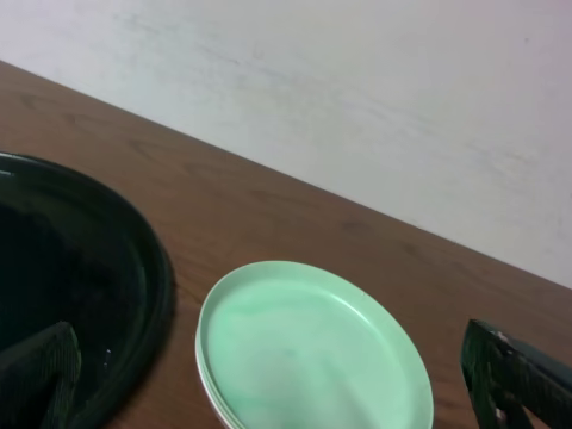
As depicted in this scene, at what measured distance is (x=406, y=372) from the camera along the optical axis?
0.324 m

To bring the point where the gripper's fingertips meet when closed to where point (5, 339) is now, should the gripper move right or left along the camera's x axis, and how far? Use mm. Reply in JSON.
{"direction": "left", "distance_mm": 178}

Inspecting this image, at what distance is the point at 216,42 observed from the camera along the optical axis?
1.836ft

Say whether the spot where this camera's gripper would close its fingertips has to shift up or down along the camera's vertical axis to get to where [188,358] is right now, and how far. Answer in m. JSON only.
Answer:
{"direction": "down", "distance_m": 0.072}

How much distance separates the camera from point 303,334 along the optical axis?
0.332 metres

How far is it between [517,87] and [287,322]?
0.427 metres

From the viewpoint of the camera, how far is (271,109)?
58.6 centimetres

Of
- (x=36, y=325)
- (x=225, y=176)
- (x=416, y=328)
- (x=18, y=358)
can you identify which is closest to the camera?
(x=18, y=358)

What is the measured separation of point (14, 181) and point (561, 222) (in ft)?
2.292

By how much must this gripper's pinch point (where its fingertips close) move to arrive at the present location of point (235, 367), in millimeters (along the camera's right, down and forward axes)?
(-31, 78, 187)

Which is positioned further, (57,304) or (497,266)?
(497,266)

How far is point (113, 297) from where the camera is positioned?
0.301m

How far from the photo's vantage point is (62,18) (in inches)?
23.34

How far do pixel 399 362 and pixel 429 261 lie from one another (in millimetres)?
234

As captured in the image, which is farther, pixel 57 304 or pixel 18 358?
pixel 57 304

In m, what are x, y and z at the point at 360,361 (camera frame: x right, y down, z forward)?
(0.062, 0.123, 0.328)

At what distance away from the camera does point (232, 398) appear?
0.856ft

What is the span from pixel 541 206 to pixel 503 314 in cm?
18.5

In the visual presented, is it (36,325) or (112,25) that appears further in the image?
(112,25)

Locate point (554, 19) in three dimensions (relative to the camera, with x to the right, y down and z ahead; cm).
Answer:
(31.7, -23.1, 47.3)

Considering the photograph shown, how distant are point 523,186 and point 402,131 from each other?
0.608ft

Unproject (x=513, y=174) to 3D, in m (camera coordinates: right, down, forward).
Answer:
(0.316, -0.056, 0.557)

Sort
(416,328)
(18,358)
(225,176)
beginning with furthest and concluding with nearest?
(225,176) → (416,328) → (18,358)

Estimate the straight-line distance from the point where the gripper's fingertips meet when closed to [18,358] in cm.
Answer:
5.2

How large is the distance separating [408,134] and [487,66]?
0.125m

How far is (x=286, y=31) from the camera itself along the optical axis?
534 millimetres

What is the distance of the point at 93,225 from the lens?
363mm
